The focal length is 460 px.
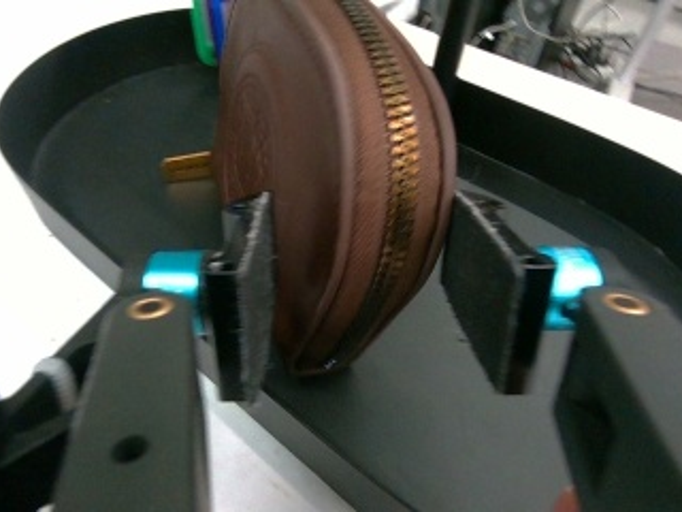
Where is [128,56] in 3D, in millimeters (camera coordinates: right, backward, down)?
(-107, -229, -101)

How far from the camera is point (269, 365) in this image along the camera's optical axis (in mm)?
139

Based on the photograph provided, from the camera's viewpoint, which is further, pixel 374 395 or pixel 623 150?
pixel 623 150

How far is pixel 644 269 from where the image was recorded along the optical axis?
170 millimetres

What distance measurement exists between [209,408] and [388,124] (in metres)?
0.094

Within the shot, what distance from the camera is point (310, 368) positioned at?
11.7 centimetres

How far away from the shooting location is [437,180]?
87mm

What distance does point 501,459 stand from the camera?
0.410ft

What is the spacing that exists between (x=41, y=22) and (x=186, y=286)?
0.994ft

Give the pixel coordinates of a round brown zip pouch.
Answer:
(331, 161)

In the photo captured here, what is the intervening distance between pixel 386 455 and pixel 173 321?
0.085 meters

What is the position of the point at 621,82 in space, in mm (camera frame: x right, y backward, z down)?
(836, -1405, -519)

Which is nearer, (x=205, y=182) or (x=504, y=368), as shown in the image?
(x=504, y=368)

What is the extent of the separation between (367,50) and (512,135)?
0.419 feet

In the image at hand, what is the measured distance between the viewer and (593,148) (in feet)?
0.584

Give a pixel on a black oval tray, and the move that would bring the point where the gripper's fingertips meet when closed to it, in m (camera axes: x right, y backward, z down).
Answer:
[86, 118], offset (-0.125, -0.101, -0.071)

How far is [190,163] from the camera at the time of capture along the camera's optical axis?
190 millimetres

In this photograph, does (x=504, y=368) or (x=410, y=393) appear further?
(x=410, y=393)

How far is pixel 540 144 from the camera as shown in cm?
19.0
